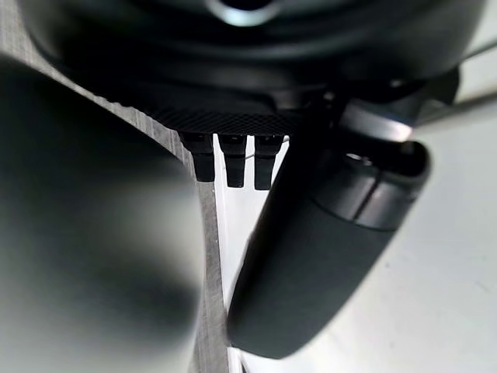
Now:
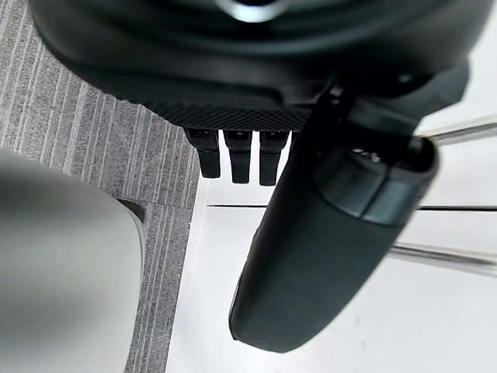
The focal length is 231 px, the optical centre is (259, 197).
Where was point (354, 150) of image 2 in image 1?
on the gripper
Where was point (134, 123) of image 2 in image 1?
hidden
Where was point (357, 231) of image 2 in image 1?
on the gripper
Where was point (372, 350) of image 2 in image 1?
[386, 262]
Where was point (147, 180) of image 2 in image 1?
hidden
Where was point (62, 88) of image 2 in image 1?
hidden
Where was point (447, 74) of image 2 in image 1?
on the gripper
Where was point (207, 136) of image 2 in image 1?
on the gripper
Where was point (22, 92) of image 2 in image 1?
hidden
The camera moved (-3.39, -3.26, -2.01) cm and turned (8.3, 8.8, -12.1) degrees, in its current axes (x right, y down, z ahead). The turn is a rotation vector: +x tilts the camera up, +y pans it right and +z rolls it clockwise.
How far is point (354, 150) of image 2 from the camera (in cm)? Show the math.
Match in image 1: it moves with the camera, so can't triangulate
Estimated depth ≈ 4.3 cm
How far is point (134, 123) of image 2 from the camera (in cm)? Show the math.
Match in image 1: hidden, so can't triangulate
Estimated depth ≈ 56.2 cm
